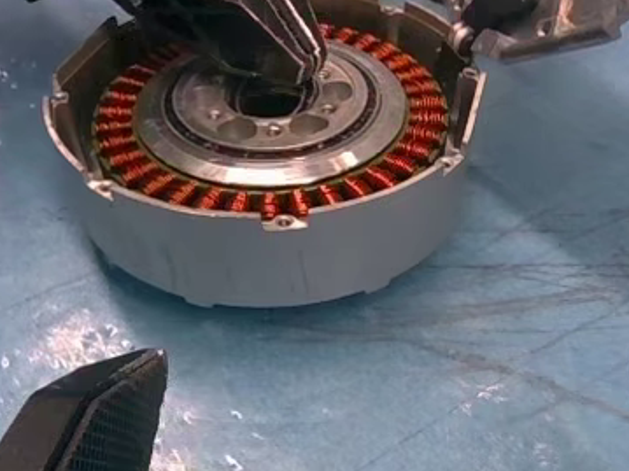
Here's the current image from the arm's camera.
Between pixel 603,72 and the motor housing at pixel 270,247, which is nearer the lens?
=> Looks like the motor housing at pixel 270,247.
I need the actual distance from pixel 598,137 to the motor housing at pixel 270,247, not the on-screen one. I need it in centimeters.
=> approx 11.0 centimeters
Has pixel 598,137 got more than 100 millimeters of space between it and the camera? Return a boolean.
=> true
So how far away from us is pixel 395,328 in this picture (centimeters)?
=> Pixel 395,328 sits about 14.3 centimeters away.
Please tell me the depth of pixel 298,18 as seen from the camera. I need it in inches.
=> Approximately 6.1 inches.
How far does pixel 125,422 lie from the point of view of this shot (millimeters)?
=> Its depth is about 85 millimeters.
